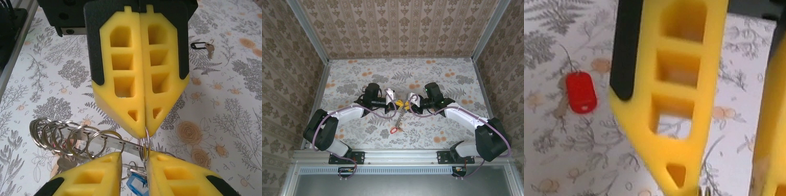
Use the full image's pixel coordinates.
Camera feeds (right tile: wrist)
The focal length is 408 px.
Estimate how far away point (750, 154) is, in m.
0.30
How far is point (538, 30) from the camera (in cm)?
41.3
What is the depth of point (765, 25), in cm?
42.3
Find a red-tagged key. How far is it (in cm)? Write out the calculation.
Location: (579, 93)
Edge pixels: (567, 96), (594, 89)
Span in pixels = sqrt((594 - 567)**2 + (96 - 89)**2) = 28 px
True span ~ 2.3 cm
Distance = focal length * true span / span in pixels = 408 * 2.3 / 28 = 33.5 cm
